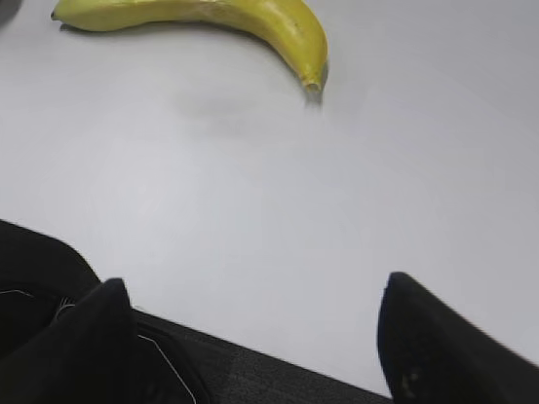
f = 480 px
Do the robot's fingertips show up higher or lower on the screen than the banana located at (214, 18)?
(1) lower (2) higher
(1)
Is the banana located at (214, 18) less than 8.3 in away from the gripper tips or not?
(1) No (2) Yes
(1)
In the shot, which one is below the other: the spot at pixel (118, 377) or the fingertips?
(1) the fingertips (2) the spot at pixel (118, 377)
(2)
